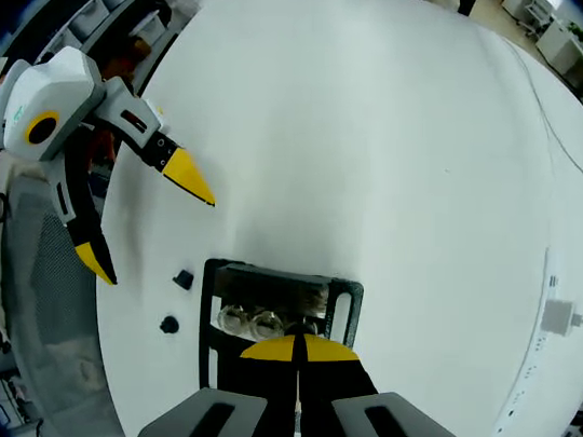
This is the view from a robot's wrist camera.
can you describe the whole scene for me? a gripper with yellow-tipped fingers is reaching over a black frame-like holder with some shiny round things in it, on a white table. another similar gripper is off to the upper left, and two little black pieces lie on the table near the holder. there are some bins and clutter past the table's edge.
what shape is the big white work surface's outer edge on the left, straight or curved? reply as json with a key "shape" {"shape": "curved"}
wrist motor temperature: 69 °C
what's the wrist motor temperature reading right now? 69 °c
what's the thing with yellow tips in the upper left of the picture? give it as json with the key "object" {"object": "robot gripper"}
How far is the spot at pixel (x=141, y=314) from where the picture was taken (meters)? 0.197
